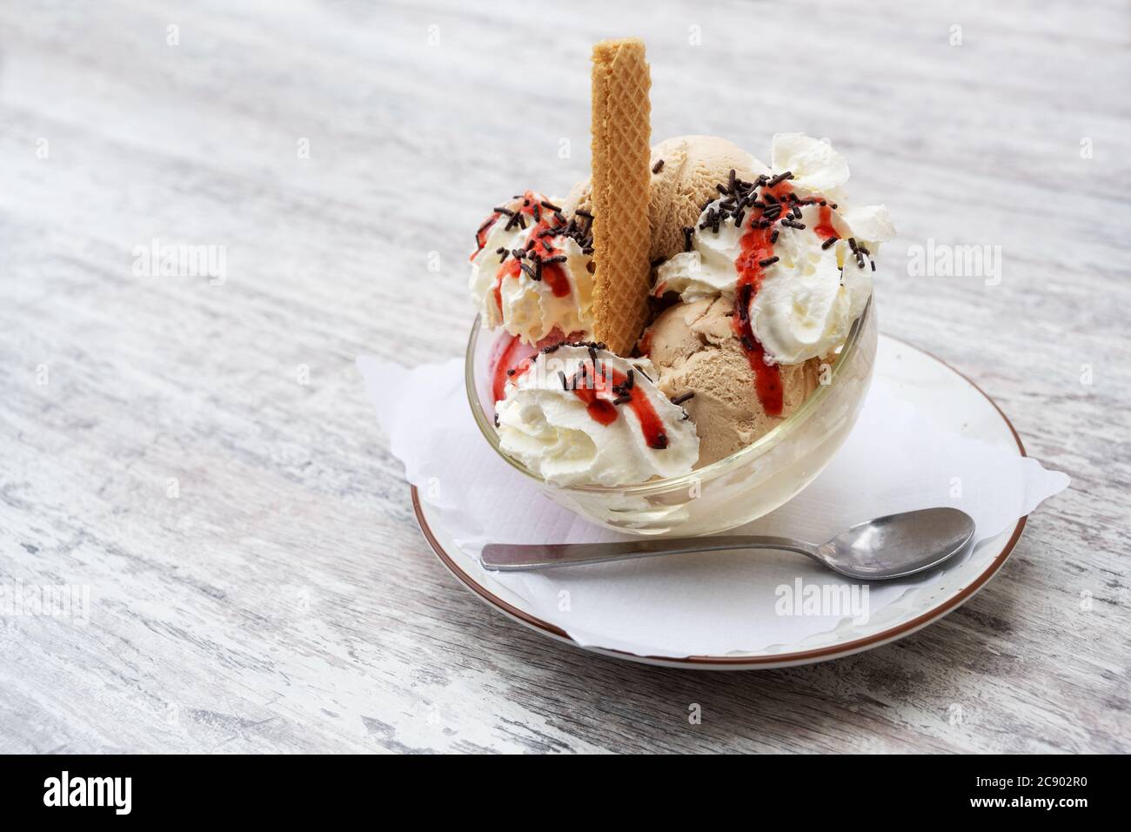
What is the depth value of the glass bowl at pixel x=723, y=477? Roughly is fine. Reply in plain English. The depth at the glass bowl at pixel x=723, y=477 is 42 cm.
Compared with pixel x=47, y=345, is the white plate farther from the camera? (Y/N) N
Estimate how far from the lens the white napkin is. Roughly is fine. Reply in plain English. In this image, the depth of the white napkin is roughly 44 cm.
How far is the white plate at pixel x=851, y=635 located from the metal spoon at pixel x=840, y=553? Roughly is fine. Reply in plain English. Straight-line distance, the white plate at pixel x=851, y=635 to the metal spoon at pixel x=840, y=553: 3 cm.
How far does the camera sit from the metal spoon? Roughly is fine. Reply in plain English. The camera sees the metal spoon at a depth of 44 cm.
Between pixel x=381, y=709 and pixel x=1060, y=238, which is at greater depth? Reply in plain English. For pixel x=381, y=709 versus pixel x=1060, y=238, the deeper object is pixel x=1060, y=238.
